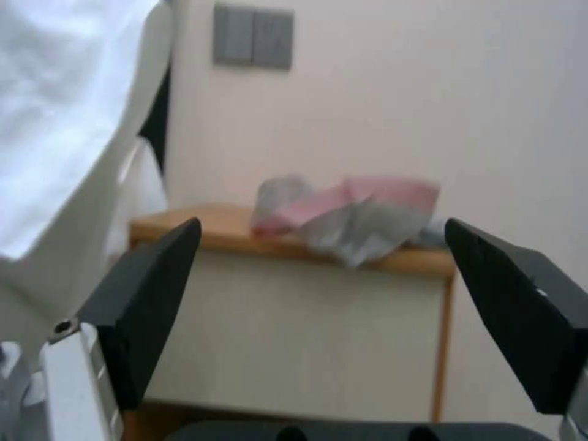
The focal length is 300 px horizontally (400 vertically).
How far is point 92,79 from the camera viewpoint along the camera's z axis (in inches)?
5.27

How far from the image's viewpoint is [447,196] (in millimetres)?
665

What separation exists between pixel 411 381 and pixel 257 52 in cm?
55.0

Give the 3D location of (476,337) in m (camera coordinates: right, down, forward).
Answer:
(0.425, 0.207, 0.691)

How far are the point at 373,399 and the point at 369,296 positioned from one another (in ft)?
0.316

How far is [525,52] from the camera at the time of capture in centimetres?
64.1

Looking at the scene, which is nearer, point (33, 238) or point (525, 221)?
point (33, 238)

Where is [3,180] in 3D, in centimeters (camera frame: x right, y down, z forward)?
(-10.6, -1.0, 10.8)

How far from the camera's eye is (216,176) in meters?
0.666

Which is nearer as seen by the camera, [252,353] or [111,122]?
[111,122]

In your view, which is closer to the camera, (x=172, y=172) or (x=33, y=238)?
(x=33, y=238)

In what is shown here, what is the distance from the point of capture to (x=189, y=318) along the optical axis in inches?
13.68

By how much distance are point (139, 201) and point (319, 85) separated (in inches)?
15.74

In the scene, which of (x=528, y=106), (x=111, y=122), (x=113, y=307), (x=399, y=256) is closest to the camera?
(x=113, y=307)

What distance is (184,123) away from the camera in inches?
25.87

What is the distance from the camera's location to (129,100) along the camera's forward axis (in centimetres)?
13.6

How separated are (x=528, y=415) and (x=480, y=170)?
0.459 m

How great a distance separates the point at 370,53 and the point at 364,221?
44.2 centimetres

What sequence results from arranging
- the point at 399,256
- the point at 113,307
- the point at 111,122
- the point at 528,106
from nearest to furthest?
1. the point at 113,307
2. the point at 111,122
3. the point at 399,256
4. the point at 528,106

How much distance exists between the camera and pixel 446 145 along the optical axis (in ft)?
2.156

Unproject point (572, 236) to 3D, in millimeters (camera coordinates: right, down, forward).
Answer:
(630, 29, 671)

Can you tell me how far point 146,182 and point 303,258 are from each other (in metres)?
0.365

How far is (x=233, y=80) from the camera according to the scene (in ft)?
2.132
